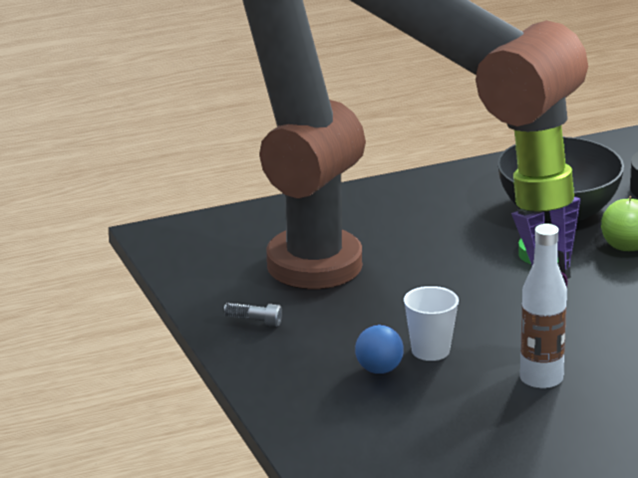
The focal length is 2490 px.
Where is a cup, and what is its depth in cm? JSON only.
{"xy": [431, 321], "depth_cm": 343.9}
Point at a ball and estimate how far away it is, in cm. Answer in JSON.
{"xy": [379, 349], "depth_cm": 341.1}
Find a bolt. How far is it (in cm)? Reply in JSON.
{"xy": [255, 313], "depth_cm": 356.2}
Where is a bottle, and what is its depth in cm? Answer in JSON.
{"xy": [543, 315], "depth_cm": 335.9}
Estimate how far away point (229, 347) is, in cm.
352.0
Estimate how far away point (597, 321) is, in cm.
357.0
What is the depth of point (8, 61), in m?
6.515
